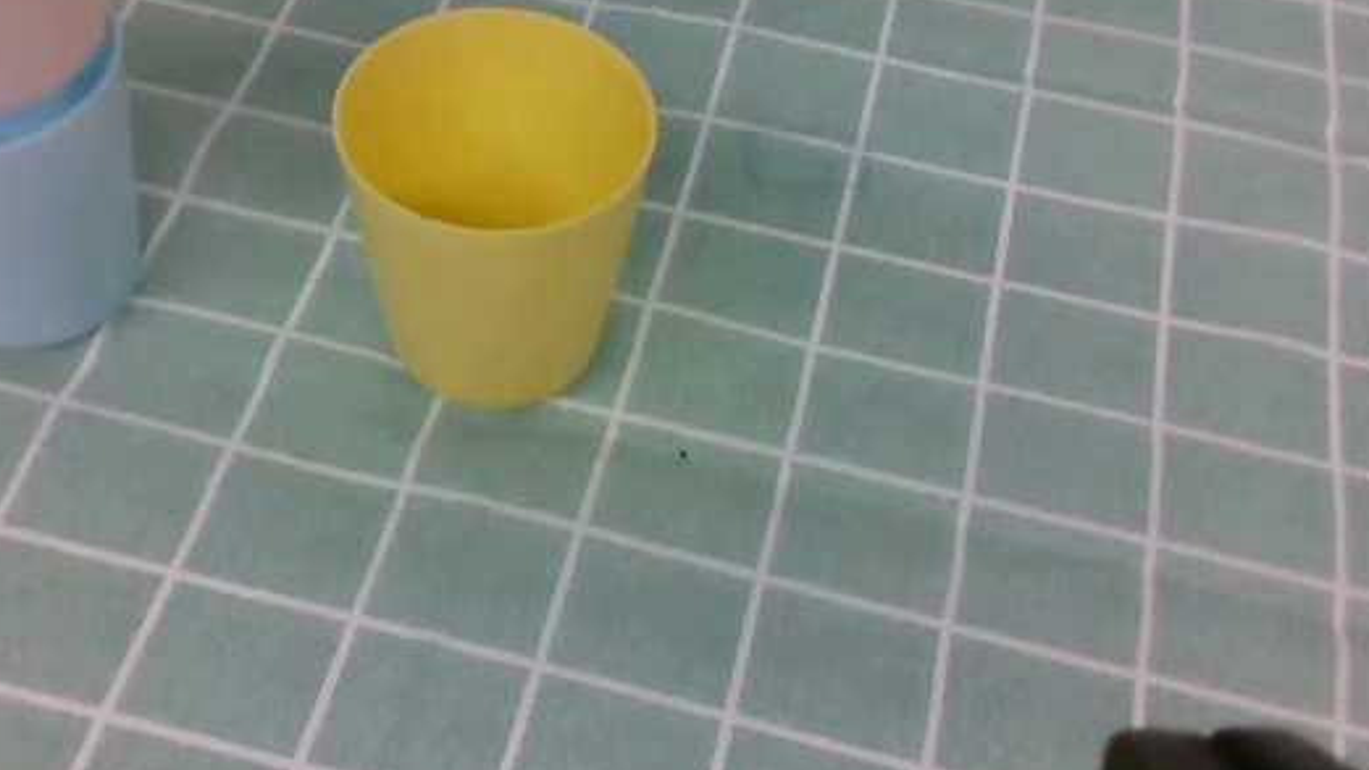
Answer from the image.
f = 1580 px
viewer distance to the yellow cup near (497, 201): 448 mm
the yellow cup near (497, 201) grip opening: 67 mm
the yellow cup near (497, 201) real-world length: 105 mm
